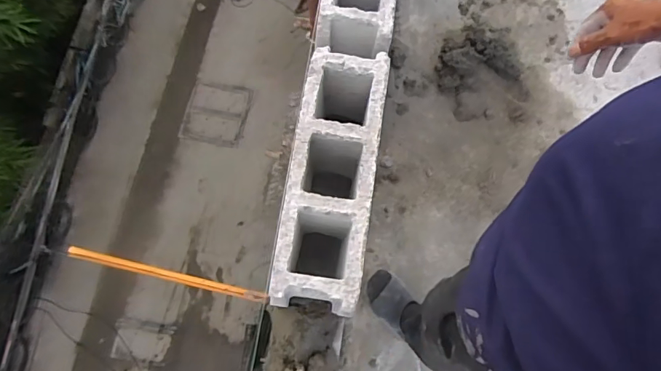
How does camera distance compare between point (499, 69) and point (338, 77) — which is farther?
point (499, 69)

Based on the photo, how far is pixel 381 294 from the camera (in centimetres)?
117.2

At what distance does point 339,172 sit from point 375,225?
468 millimetres

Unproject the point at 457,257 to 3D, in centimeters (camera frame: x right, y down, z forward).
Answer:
(35.3, 20.0, 126.9)

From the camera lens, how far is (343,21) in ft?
2.369

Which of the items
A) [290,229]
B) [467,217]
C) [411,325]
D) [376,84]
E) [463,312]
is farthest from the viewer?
[467,217]

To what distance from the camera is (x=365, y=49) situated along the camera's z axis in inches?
29.34

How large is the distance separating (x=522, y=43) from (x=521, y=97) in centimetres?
18.9

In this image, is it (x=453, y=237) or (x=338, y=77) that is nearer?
(x=338, y=77)

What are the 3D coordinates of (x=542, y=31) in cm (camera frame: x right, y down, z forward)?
(67.5, -49.0, 145.1)

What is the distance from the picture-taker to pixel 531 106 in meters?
1.372

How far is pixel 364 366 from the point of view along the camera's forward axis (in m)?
1.161

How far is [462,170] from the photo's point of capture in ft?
4.357

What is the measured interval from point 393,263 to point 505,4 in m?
0.920

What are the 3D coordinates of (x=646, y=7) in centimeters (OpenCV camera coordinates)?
(34.0, -19.2, 49.1)

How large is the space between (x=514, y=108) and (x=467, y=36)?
0.880 feet

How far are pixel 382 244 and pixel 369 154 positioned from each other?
0.641m

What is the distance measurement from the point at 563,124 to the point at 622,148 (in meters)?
1.205

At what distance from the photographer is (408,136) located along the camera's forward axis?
135.5 centimetres

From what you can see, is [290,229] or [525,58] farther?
[525,58]

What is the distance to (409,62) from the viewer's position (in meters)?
1.392

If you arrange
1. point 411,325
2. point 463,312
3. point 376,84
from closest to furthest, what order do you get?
point 463,312 → point 376,84 → point 411,325

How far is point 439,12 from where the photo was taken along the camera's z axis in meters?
1.464
